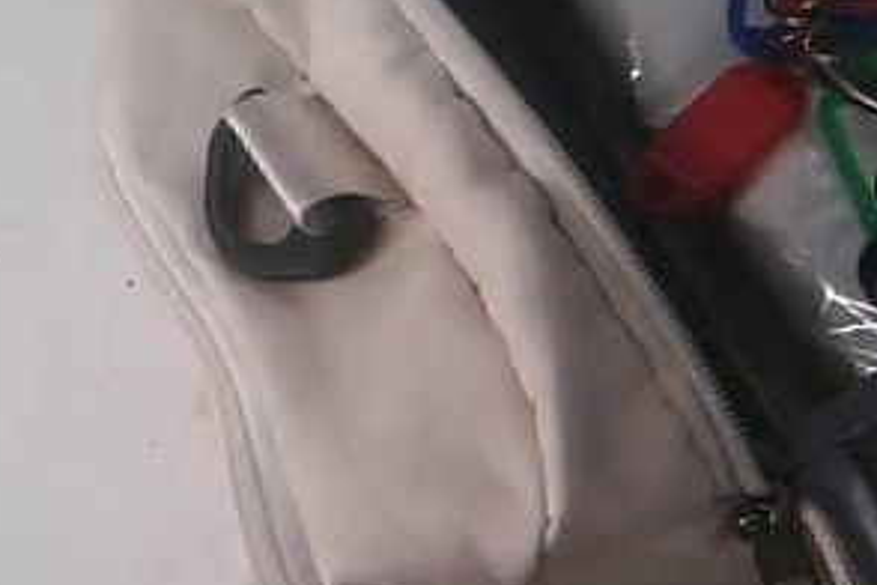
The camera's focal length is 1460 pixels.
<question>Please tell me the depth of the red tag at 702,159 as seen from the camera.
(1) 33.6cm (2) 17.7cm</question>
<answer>1</answer>
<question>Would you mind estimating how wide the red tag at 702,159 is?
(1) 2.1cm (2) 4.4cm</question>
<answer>1</answer>
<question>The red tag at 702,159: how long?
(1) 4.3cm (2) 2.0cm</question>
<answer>1</answer>
